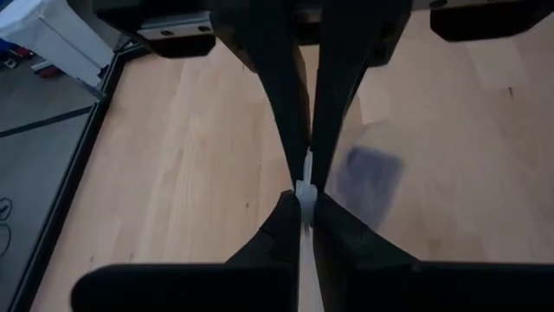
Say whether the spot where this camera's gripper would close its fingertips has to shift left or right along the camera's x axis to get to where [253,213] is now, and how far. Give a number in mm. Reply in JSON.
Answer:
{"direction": "left", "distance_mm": 41}

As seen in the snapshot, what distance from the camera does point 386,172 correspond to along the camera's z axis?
0.987 ft

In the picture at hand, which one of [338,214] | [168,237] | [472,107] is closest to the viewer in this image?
[338,214]

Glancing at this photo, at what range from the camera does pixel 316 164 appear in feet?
0.37

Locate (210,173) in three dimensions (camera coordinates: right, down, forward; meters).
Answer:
(-0.094, 0.021, 0.386)

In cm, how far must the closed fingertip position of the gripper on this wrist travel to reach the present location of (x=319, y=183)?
1.2

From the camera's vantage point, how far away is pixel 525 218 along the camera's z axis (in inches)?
9.46

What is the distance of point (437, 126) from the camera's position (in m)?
0.30

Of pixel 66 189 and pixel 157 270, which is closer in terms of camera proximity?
pixel 157 270

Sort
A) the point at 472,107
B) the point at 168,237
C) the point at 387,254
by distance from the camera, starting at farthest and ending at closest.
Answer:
the point at 168,237 > the point at 472,107 > the point at 387,254

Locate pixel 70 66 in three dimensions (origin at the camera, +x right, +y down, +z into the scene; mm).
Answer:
(-1561, -690, 2076)

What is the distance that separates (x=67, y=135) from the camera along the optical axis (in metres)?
2.04

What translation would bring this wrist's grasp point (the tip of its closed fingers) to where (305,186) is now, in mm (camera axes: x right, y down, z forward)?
(0, -8, 1)

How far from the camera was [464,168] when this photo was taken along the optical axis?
0.28m

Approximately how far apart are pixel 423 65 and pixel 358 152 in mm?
140

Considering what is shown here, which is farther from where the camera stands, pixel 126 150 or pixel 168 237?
pixel 126 150

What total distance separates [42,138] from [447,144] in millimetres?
2726

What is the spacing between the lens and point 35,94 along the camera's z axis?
2.53 m

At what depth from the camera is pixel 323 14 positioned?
0.10 meters

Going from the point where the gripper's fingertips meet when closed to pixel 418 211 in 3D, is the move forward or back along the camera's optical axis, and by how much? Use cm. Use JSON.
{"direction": "forward", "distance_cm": 16.3}

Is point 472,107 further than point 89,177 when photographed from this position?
No

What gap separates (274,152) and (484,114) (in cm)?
23.6

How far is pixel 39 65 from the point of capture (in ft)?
8.19

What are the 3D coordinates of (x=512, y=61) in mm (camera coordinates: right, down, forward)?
(257, -106, 306)

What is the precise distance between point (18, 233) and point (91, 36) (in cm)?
144.1

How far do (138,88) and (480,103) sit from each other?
0.55m

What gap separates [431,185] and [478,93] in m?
0.12
